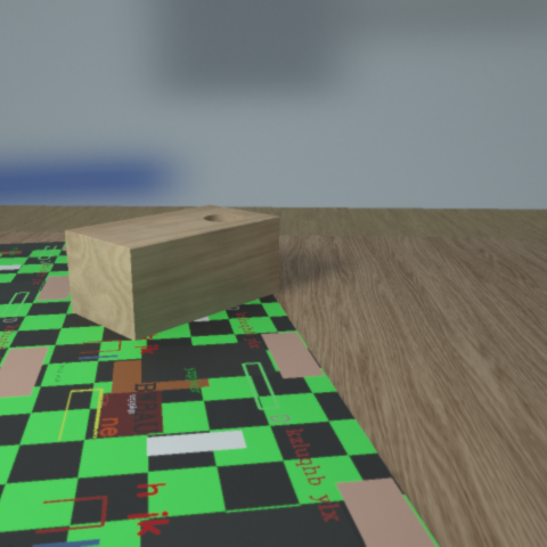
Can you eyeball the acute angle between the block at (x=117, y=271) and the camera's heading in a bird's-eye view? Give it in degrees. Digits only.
41
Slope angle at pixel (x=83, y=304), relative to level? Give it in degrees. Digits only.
90
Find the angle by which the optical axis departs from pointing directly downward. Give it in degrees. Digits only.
74
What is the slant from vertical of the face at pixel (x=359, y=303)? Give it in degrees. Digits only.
90
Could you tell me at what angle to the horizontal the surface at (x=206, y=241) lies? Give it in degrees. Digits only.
90
